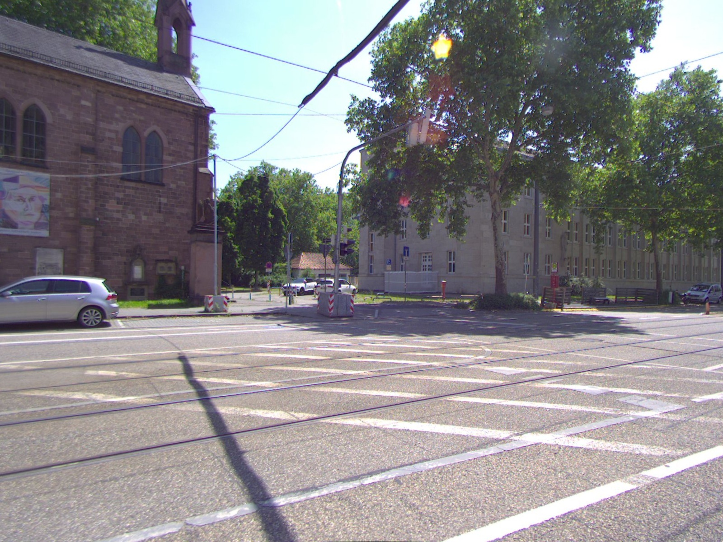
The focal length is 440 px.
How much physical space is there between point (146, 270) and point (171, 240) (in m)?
1.84

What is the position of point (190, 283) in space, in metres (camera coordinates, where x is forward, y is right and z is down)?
(20.40, -7.72, 0.56)

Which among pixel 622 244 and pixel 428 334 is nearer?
pixel 428 334

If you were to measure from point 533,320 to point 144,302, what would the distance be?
623 inches

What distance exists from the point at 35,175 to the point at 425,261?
31.7m

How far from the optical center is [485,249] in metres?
37.9

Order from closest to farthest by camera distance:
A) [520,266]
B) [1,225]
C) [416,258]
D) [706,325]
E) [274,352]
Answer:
[274,352], [706,325], [1,225], [520,266], [416,258]

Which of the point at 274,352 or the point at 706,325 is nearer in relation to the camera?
the point at 274,352

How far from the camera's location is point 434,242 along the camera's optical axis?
42.1 meters

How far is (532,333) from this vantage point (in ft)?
39.8

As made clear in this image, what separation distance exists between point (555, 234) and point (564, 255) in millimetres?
2217

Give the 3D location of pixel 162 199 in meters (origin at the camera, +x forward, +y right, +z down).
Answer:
(22.04, -9.64, -3.32)

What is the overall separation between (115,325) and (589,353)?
13309 millimetres

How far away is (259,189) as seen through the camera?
53.9 m

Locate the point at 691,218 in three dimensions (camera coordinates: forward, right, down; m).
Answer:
(35.47, 27.07, -4.12)

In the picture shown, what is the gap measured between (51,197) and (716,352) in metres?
23.4

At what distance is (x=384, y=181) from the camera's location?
24.8 metres

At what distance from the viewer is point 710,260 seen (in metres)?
65.2

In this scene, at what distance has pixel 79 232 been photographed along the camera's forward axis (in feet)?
63.2

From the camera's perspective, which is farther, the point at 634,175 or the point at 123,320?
the point at 634,175

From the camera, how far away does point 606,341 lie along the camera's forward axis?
1067 cm

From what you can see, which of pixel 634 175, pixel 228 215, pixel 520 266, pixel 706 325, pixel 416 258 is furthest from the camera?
pixel 228 215

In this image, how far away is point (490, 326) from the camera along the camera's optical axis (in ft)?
45.1
